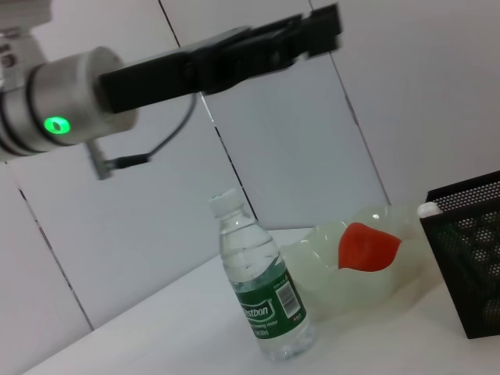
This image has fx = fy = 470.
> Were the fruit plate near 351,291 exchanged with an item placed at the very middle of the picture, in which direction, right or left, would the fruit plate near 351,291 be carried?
left
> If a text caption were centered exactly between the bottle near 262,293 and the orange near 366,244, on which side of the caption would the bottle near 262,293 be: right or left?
left
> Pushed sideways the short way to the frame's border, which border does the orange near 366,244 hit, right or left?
right
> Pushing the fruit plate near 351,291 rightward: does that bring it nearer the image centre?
no
